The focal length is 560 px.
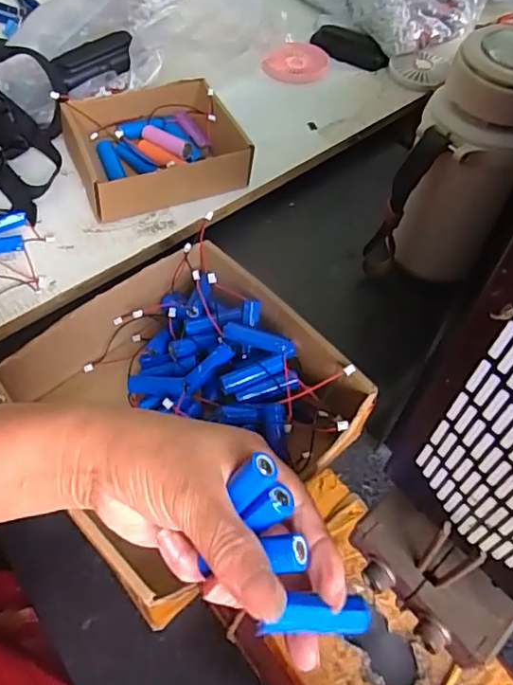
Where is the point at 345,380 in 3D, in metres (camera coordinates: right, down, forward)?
(0.063, 0.024, 0.411)

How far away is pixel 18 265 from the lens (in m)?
0.478

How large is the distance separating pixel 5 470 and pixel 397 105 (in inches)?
23.87

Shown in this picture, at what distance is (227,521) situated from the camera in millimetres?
236

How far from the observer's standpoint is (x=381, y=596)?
0.303 m

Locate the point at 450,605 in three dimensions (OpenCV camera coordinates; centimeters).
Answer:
(6.5, 8.7, 21.1)

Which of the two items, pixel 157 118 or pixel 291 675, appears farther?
pixel 157 118

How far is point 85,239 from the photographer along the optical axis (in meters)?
0.506

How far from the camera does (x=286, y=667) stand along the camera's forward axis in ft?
0.953

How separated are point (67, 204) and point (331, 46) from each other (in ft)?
1.439

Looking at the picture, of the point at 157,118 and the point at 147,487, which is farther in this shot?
the point at 157,118

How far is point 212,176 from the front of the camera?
529mm

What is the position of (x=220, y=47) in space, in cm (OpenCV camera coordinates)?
(-3.9, -31.5, 54.9)

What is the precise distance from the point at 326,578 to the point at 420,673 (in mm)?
84

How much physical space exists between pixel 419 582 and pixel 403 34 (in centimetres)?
69.0

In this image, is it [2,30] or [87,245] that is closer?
[87,245]

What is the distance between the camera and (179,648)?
369 mm

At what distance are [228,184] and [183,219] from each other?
61 mm

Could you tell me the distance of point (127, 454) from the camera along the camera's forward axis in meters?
0.257

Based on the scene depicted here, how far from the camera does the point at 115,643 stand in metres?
0.370

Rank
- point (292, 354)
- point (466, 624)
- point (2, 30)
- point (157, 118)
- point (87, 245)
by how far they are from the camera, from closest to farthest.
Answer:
point (466, 624) < point (292, 354) < point (87, 245) < point (157, 118) < point (2, 30)

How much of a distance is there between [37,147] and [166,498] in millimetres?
464

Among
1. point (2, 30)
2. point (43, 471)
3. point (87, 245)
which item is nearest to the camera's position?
point (43, 471)
